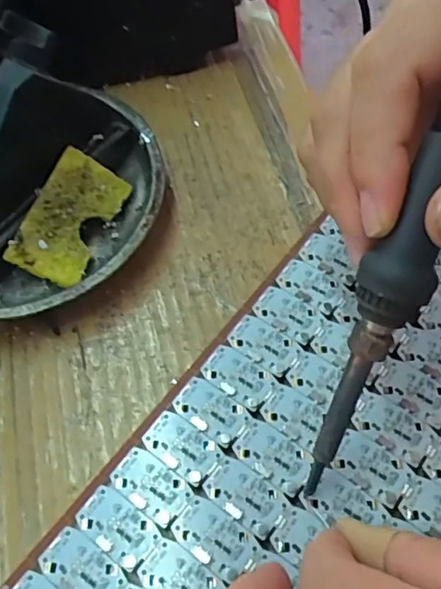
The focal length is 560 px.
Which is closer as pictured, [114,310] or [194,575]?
[194,575]

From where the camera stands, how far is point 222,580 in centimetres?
18.7

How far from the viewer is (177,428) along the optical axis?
8.48 inches

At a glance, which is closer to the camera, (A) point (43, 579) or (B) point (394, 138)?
(B) point (394, 138)

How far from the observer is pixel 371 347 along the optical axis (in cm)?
17.3

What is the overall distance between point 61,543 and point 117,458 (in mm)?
35

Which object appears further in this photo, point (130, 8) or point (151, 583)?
point (130, 8)

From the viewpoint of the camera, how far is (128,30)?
30.6cm

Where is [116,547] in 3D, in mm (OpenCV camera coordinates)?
(-36, 88, 193)

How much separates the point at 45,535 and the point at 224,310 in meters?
0.115

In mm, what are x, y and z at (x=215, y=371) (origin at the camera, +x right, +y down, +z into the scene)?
(-2, 31, 228)

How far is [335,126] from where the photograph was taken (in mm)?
169

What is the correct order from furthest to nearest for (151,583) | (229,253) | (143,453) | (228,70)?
(228,70) > (229,253) > (143,453) > (151,583)

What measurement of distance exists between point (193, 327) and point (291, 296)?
0.149ft

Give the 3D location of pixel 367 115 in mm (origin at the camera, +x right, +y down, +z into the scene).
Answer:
(41, -49, 156)

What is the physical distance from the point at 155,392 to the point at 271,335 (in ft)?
0.177

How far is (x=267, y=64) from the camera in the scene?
33.7 centimetres

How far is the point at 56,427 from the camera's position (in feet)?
0.730

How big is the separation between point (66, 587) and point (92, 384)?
0.252 feet

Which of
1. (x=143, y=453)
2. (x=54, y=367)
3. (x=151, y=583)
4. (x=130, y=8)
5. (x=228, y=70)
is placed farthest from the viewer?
(x=228, y=70)

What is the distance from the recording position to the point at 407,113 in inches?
5.99

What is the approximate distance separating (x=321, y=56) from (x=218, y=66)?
1638 mm

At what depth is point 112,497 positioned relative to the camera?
7.97 inches
